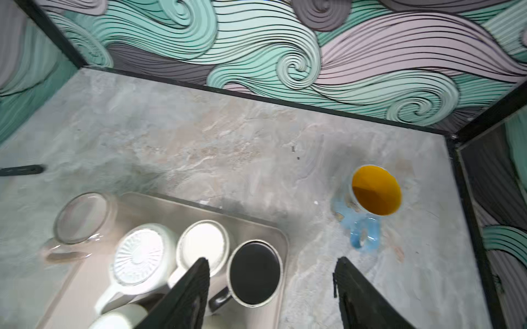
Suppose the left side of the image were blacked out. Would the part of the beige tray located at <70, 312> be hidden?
yes

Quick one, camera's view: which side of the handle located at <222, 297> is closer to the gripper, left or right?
right

